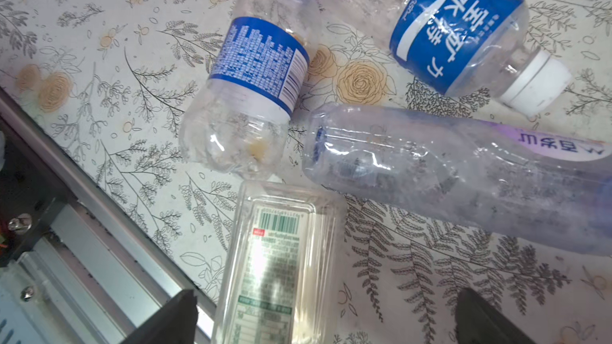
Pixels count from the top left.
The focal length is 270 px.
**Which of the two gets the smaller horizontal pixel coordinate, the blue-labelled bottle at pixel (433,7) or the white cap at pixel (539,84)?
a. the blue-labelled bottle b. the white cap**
a

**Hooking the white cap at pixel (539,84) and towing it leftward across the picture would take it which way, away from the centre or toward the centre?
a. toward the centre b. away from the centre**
a

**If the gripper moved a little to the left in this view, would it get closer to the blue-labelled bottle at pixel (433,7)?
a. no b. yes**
a

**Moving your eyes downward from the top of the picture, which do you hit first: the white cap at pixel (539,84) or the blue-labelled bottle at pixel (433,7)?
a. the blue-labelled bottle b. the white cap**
a

